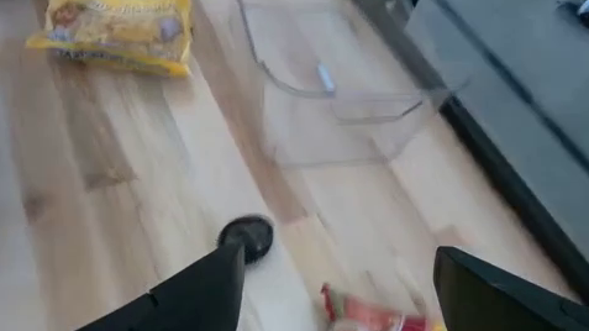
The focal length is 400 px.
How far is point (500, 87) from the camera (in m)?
1.963
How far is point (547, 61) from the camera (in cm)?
216.9
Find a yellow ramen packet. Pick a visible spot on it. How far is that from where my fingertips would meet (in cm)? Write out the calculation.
Where the fingertips would meet: pixel (343, 261), depth ≈ 10.9 cm
Yellow ramen packet: pixel (119, 22), depth ≈ 35.7 cm
Forward = object depth - fingertip depth = 35.7 - 10.9 = 24.8 cm
Right of the fingertips ≈ -17.7 cm
Down from the fingertips ≈ -17.2 cm
Total distance = √(forward² + right² + down²) = √(24.8² + (-17.7)² + (-17.2)²) = 35.0 cm
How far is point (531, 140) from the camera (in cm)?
180.3
